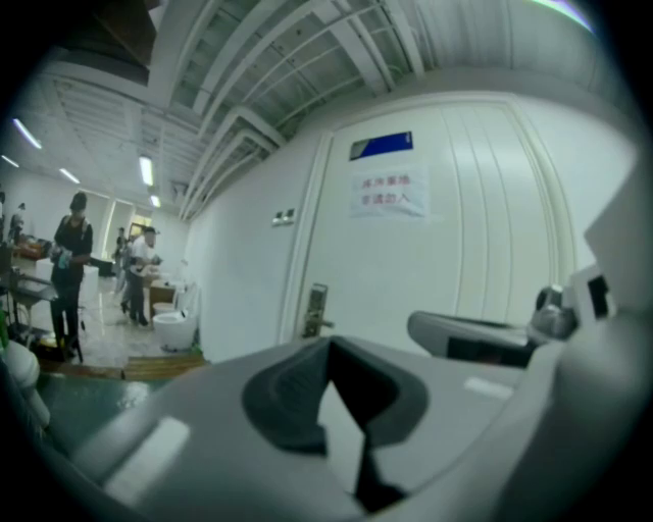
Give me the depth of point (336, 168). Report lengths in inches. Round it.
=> 27
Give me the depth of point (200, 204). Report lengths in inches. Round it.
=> 110
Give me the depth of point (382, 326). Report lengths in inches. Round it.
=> 18
